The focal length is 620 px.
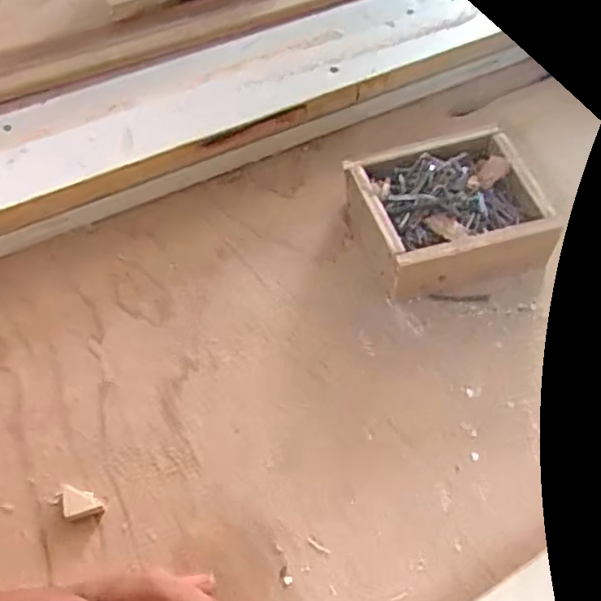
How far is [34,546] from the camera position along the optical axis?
0.304 meters

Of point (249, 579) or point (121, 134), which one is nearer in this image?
point (249, 579)

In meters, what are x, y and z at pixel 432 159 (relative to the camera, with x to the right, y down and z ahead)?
(0.084, -0.090, 0.395)

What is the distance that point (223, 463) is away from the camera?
321mm

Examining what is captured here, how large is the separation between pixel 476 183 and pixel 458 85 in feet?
0.468

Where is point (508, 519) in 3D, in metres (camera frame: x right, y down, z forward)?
(0.103, 0.108, 0.307)

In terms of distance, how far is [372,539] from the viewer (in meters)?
0.303

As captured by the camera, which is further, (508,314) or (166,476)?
(508,314)

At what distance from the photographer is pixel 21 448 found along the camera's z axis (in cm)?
32.8

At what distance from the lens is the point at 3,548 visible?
11.88 inches

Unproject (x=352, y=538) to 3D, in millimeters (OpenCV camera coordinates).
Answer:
(25, 117, 303)

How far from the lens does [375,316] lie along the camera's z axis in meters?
0.368

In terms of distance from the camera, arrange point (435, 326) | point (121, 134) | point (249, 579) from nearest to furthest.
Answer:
point (249, 579) < point (435, 326) < point (121, 134)

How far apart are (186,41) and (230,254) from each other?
22.4 cm

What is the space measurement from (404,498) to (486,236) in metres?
0.155

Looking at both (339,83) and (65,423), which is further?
(339,83)

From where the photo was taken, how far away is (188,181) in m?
0.429

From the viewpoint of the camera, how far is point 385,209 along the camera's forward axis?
37.9 cm

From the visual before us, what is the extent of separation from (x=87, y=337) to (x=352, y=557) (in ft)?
0.641

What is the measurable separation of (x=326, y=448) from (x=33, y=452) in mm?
154

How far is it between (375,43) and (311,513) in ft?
1.122

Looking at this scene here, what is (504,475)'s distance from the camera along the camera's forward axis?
32.0 cm

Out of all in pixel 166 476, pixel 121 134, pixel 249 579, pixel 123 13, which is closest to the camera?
pixel 249 579
